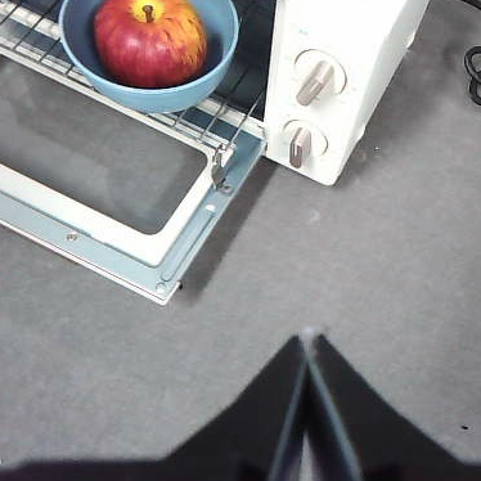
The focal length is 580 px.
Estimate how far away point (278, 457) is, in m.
0.083
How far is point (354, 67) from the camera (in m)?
0.368
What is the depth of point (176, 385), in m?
0.436
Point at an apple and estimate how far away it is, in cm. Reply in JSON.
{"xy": [149, 32], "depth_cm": 38.5}
